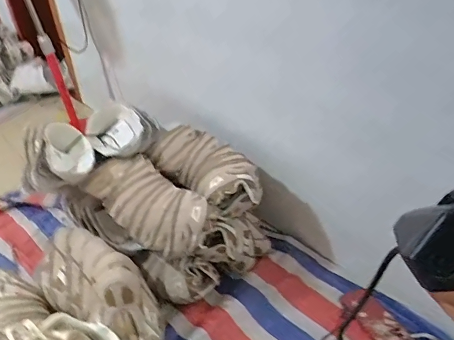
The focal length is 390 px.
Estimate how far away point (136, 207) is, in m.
0.911
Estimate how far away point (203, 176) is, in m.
0.973
